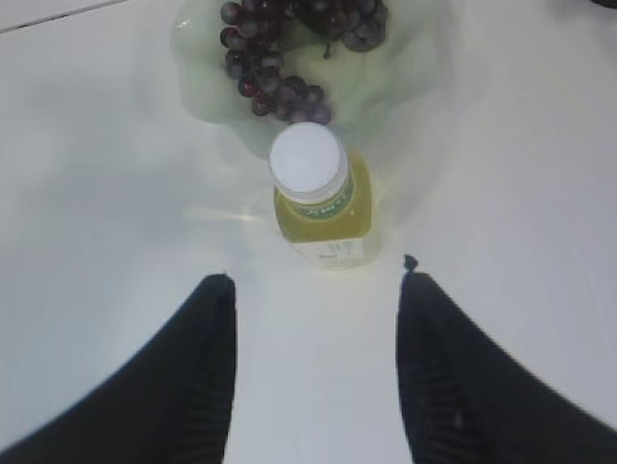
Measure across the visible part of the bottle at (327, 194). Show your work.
Actual span ~ 5.9 cm
Opposite edges: (275, 201), (370, 190)
Span in pixels = sqrt((370 - 275)**2 + (201 - 190)**2) = 96 px
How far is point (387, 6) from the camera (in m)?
0.544
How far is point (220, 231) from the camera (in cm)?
52.9
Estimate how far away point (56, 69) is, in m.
0.603
